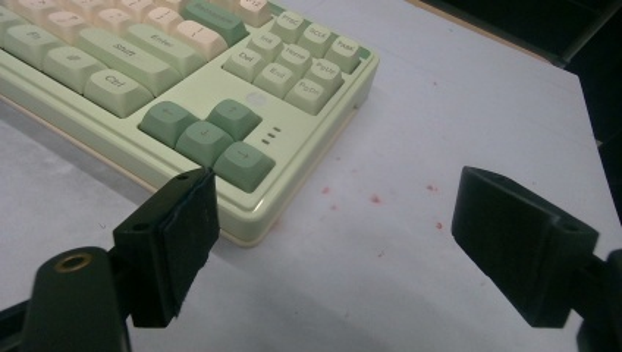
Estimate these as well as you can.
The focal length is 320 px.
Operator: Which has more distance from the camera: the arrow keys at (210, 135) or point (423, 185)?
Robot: point (423, 185)
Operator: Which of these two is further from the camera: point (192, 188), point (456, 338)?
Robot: point (456, 338)
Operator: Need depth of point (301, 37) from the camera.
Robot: 19.0cm
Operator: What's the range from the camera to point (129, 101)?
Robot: 13.7cm
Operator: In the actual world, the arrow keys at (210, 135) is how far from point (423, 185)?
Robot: 12.5cm
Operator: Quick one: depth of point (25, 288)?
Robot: 10.3cm
